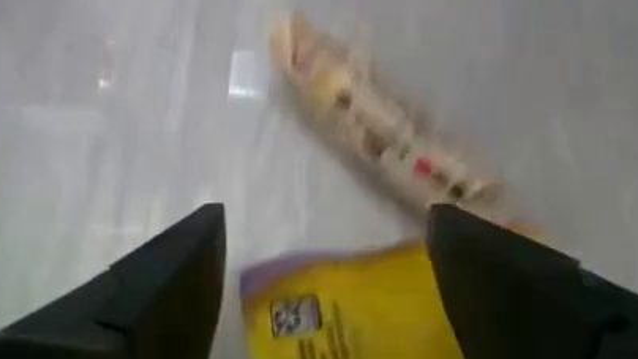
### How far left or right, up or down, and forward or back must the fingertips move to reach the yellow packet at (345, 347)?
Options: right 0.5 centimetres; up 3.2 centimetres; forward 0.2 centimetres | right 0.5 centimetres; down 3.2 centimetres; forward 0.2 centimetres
right 0.5 centimetres; down 3.2 centimetres; forward 0.2 centimetres

